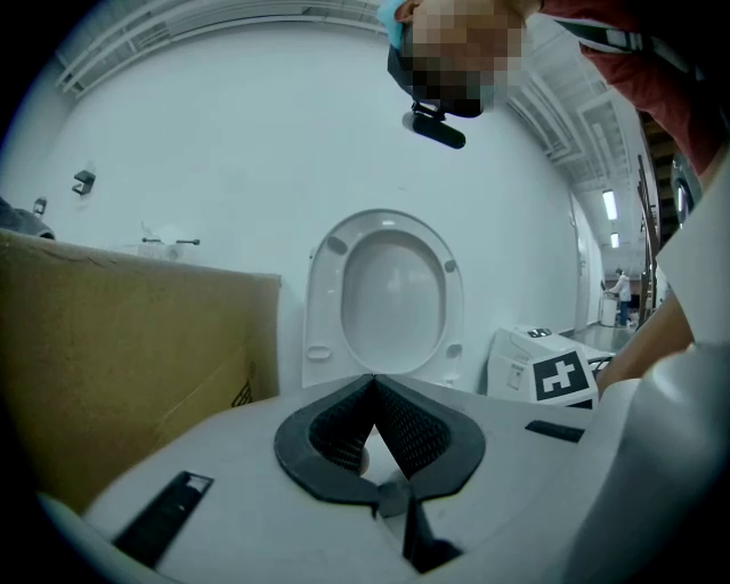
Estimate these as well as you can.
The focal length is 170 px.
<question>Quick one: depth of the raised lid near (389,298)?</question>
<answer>34.7 centimeters</answer>
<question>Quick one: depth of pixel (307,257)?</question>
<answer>51.1 centimeters</answer>
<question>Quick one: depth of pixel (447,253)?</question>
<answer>38.2 centimeters</answer>
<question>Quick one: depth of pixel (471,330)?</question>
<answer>70.2 centimeters</answer>
